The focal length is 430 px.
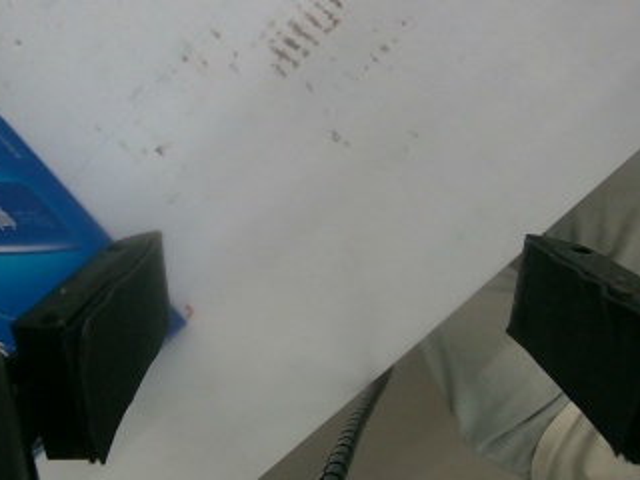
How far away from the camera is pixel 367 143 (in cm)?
33.6

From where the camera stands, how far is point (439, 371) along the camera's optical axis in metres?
0.49

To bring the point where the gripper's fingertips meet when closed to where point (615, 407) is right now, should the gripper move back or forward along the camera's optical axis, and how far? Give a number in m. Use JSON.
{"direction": "back", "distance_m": 0.040}

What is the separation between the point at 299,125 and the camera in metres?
0.34

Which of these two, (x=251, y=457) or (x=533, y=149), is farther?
(x=251, y=457)

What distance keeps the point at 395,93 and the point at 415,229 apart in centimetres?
10.5

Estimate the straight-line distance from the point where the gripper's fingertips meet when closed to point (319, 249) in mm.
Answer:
233

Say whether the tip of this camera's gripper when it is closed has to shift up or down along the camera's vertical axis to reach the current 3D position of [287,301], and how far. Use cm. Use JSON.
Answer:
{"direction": "down", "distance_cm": 4.3}

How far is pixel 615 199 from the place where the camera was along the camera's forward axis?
45.1cm

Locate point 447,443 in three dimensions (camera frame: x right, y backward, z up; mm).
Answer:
(294, -1023, -473)

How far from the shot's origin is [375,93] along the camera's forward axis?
1.091 feet

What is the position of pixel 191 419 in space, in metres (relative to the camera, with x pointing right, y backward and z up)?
(-0.111, -0.366, -0.154)

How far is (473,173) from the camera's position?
13.12 inches

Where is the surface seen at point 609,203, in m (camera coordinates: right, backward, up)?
(0.293, -0.454, 0.038)

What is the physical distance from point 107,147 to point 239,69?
5.03 inches

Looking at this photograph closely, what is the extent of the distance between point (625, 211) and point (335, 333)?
0.33 metres

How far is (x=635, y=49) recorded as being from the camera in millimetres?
319

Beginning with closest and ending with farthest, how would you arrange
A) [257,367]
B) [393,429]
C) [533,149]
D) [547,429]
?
[533,149] → [257,367] → [547,429] → [393,429]

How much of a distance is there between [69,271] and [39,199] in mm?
72

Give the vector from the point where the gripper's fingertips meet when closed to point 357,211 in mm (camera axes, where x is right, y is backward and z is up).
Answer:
(24, -228, 29)

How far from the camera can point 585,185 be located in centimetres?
32.9

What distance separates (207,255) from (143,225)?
0.06m

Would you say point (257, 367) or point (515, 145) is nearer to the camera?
point (515, 145)

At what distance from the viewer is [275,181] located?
34.3 cm

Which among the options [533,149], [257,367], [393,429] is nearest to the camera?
[533,149]

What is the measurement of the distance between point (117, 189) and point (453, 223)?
0.897 ft
